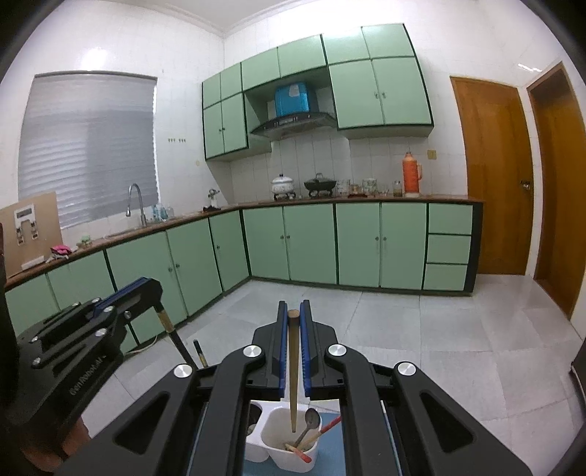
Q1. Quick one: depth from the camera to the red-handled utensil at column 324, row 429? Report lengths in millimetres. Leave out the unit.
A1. 182

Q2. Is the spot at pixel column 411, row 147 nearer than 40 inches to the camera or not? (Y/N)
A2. N.

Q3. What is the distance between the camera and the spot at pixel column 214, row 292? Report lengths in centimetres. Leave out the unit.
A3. 185.0

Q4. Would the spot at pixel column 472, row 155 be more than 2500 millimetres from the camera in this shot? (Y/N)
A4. N.

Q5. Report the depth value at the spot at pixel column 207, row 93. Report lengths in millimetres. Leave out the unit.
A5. 2021

